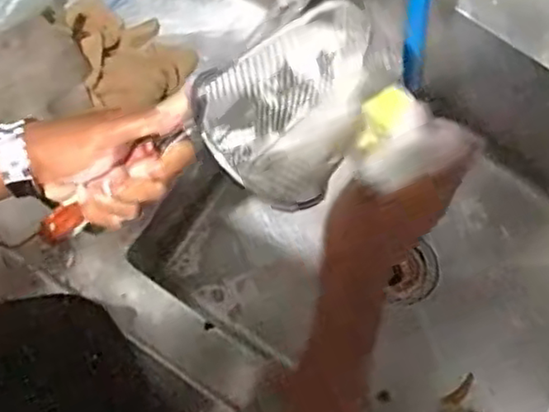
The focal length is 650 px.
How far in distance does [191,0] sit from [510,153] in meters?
0.547

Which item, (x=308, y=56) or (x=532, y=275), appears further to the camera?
(x=532, y=275)

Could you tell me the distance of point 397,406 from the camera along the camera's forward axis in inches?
37.90

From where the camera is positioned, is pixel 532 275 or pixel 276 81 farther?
pixel 532 275

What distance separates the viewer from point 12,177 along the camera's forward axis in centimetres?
48.3

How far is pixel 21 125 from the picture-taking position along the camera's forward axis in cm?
48.0

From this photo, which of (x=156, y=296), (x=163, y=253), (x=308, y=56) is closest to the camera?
(x=308, y=56)

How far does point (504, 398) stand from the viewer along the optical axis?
947 millimetres

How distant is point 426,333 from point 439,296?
6.1 centimetres

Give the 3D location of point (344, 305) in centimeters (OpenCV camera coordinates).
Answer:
(5.0, 7.1, 47.3)

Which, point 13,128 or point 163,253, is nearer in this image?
point 13,128

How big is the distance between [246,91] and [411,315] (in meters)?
0.642

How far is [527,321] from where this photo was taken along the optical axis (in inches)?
38.40

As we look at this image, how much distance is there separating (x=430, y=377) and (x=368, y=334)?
54.7 centimetres

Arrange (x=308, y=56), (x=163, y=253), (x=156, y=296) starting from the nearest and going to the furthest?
(x=308, y=56) → (x=156, y=296) → (x=163, y=253)

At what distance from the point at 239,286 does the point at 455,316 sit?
33.0cm

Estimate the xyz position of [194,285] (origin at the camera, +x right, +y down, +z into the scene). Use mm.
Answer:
(-117, 116, 957)

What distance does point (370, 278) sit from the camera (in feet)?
1.551

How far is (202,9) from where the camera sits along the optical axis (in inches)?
40.36

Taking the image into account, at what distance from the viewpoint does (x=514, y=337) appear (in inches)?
38.27

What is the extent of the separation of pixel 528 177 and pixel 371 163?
0.637 metres

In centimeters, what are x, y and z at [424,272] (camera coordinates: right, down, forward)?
(22.9, 10.2, 100.6)

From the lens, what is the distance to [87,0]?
3.315 feet
